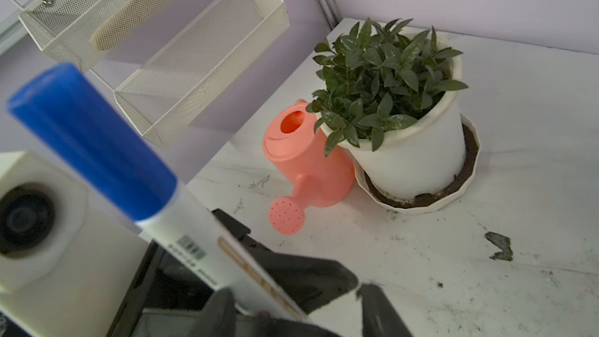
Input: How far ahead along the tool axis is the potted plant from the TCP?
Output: about 20.7 cm
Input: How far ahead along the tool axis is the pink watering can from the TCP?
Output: about 28.8 cm
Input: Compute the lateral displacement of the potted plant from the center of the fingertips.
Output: right 8.2 cm
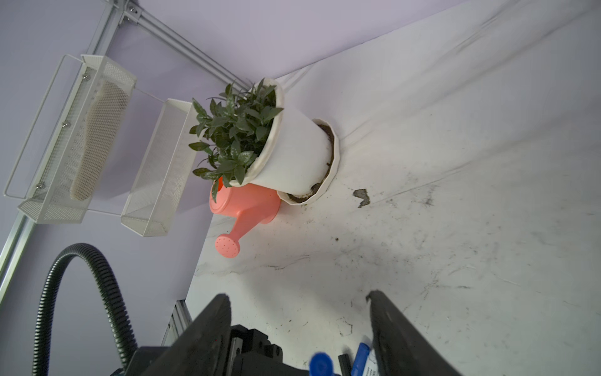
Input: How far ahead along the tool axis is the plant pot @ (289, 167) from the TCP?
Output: about 23.3 cm
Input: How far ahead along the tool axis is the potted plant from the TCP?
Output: about 20.1 cm
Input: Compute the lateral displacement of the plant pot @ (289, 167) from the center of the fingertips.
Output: left 1.4 cm
